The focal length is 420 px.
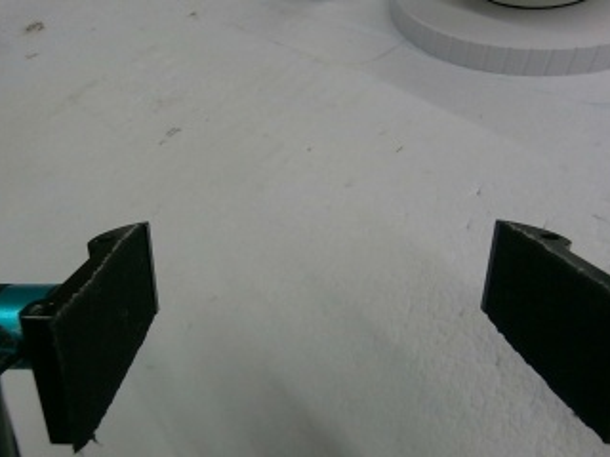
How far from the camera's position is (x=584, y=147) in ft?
0.625

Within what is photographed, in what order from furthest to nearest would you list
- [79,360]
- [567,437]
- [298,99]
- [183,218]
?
[298,99], [183,218], [567,437], [79,360]

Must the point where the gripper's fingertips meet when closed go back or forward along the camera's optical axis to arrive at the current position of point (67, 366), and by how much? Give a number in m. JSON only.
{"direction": "back", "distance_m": 0.049}

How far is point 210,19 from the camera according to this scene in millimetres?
312

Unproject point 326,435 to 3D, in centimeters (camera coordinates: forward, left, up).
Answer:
(13.0, -0.7, -6.5)

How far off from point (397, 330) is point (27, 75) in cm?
32.6

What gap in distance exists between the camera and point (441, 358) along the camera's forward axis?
141 mm

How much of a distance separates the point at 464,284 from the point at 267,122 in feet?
0.435

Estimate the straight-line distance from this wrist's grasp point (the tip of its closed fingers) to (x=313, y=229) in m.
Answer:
0.067

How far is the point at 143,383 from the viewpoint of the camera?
14.7 centimetres

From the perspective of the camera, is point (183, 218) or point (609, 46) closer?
point (183, 218)

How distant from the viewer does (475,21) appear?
0.241 metres

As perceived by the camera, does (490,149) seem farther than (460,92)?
No

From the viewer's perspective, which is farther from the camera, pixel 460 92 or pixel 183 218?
pixel 460 92

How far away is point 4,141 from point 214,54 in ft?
0.485

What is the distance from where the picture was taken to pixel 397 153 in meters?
0.202

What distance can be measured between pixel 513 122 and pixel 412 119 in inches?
1.84

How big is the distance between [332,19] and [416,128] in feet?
0.417

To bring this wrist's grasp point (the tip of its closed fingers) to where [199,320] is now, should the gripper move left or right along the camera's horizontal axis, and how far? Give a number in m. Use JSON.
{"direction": "left", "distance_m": 0.042}

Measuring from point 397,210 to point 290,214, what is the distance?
0.152 ft

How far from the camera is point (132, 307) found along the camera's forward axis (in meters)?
0.087

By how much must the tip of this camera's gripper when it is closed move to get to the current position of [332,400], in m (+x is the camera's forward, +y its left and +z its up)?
(0.024, -0.008, -0.050)

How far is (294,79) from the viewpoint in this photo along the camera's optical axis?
0.250m

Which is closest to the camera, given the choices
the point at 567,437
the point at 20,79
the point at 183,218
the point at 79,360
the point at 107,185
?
the point at 79,360

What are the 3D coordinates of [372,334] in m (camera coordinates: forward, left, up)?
(0.149, -0.024, -0.037)

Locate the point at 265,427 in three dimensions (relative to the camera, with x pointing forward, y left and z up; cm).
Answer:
(13.3, 1.3, -6.4)

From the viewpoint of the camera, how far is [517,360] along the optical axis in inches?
5.44
